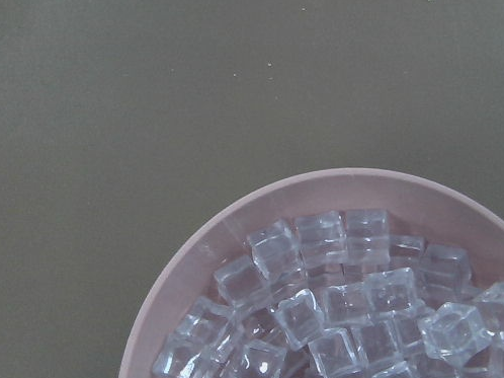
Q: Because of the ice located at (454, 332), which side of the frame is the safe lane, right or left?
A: Left
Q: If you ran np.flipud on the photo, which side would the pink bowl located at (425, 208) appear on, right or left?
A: Right
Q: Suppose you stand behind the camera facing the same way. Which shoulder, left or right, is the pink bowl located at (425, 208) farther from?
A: Left
